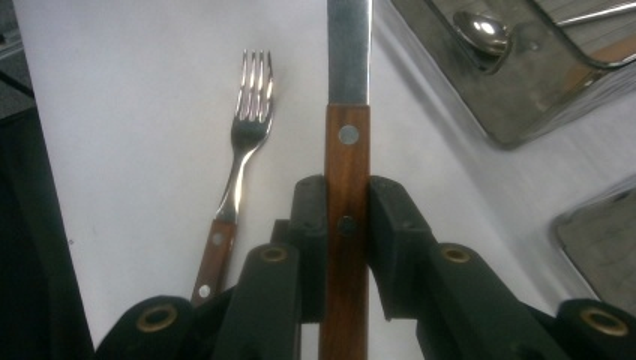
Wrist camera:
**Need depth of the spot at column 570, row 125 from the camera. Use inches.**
~7.5 in

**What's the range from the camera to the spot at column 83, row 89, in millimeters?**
~221 mm

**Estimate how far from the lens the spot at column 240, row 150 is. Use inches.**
~7.7 in

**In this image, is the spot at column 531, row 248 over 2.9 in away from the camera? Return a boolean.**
true

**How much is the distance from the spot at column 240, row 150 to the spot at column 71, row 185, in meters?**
~0.107 m

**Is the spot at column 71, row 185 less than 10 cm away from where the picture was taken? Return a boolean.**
false

